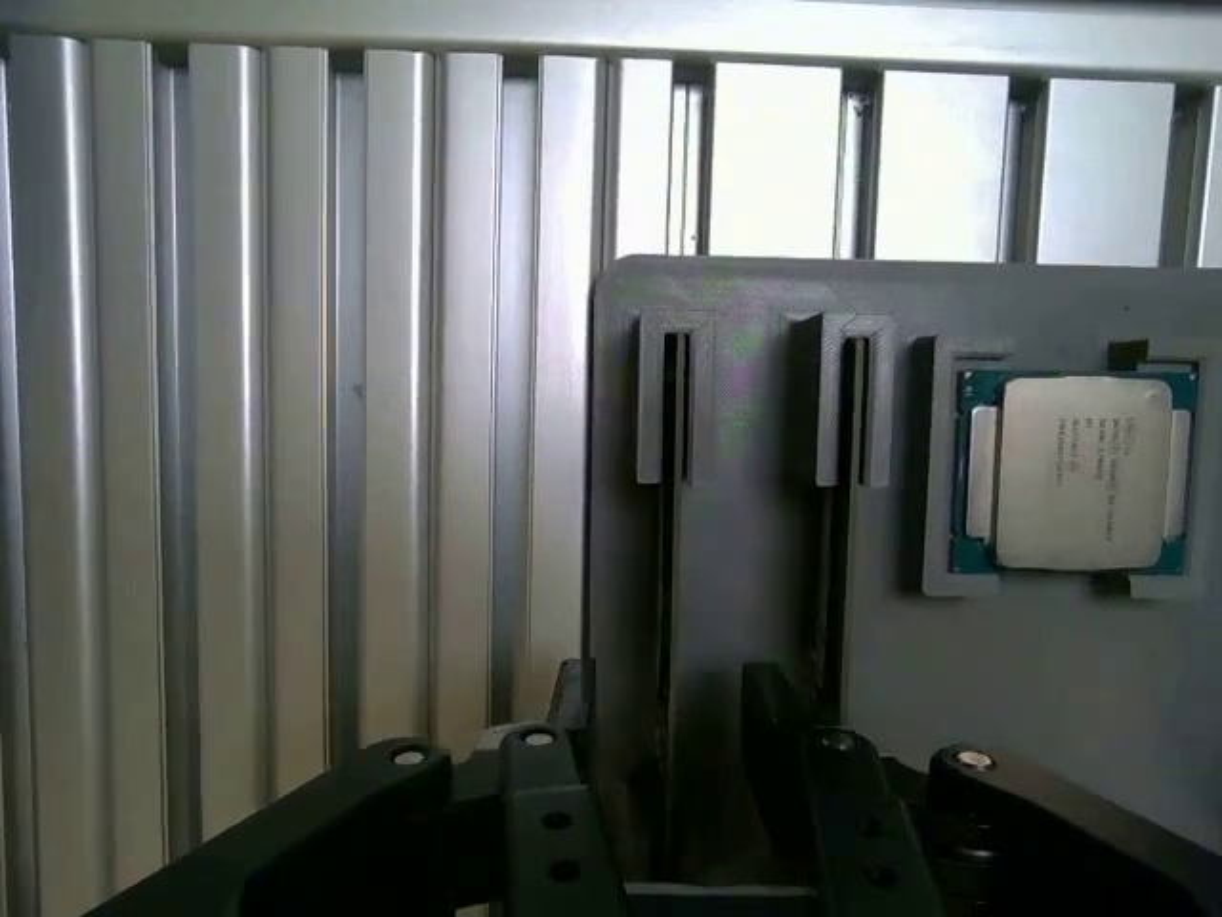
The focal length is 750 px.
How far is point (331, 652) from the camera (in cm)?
18.4
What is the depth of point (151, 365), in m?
0.178
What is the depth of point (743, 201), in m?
0.176
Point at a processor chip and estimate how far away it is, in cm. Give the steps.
Position in the image: (1083, 447)
Opposite edges: (1079, 570), (1087, 377)
Size in pixels = √((1087 - 1079)² + (570 - 377)²) = 193 px
Real size ≈ 4.2 cm
Distance = focal length · real size / size in pixels = 750 · 4.2 / 193 = 16.3 cm
